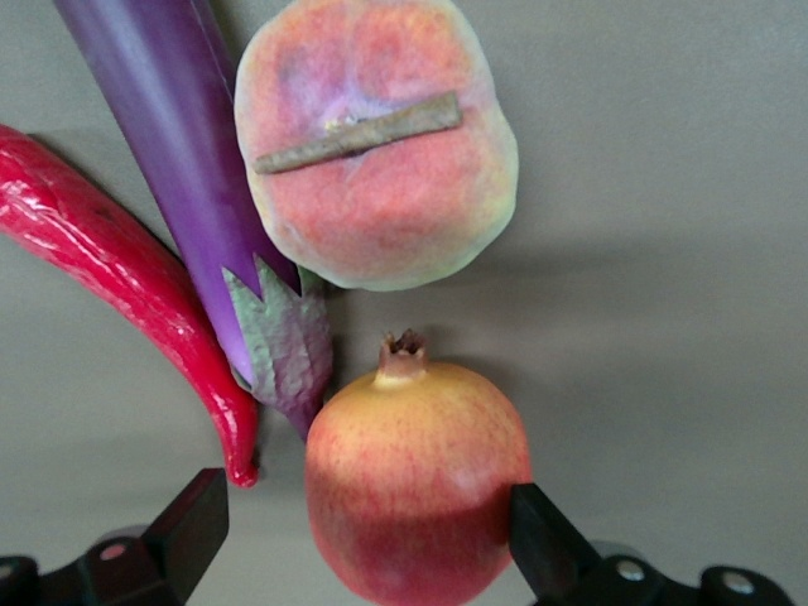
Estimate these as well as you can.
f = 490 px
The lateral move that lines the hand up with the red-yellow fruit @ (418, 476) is 0.5 in right.
